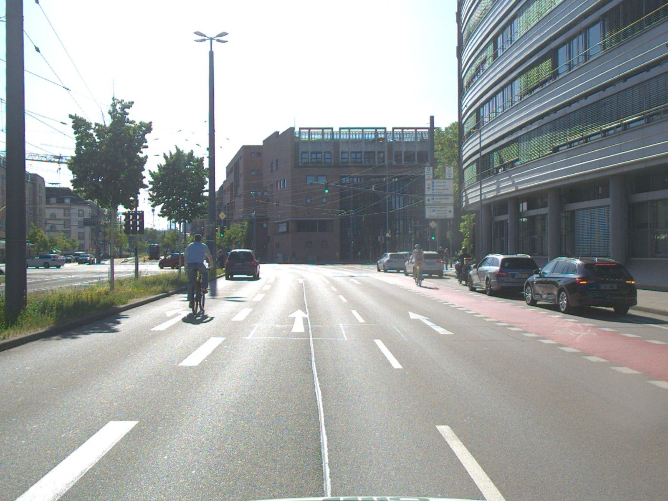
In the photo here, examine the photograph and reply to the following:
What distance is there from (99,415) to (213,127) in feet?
122

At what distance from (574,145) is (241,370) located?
25.3 m

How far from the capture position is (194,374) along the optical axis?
8417 mm

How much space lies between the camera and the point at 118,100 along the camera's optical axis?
64.3 feet

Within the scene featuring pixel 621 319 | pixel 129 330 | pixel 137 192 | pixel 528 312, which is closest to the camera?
pixel 129 330

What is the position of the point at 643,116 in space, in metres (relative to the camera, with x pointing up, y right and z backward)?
(4.70, 11.36, -24.58)

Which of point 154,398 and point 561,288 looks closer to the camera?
point 154,398

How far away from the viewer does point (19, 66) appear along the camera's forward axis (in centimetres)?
1263

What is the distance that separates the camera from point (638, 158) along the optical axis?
2478cm

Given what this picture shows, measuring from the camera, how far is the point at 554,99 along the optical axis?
104 ft

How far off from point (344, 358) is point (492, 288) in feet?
53.2

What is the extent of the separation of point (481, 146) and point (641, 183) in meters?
16.8

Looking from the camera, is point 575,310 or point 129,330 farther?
point 575,310

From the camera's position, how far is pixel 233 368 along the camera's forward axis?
357 inches

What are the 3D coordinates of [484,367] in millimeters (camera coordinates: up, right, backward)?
(-1512, 2051, -9170)

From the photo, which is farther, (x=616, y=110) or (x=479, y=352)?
(x=616, y=110)

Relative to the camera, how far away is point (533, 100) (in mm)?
33923

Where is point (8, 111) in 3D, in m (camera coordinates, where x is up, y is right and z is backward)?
(2.45, -6.04, -12.55)

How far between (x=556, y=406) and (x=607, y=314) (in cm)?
1182

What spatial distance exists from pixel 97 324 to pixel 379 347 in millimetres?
6278

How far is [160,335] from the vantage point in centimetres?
1229

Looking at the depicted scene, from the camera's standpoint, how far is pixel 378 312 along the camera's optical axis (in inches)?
682

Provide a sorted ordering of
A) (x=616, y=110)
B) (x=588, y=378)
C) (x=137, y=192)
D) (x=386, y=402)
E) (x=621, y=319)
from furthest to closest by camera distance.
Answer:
(x=616, y=110), (x=137, y=192), (x=621, y=319), (x=588, y=378), (x=386, y=402)
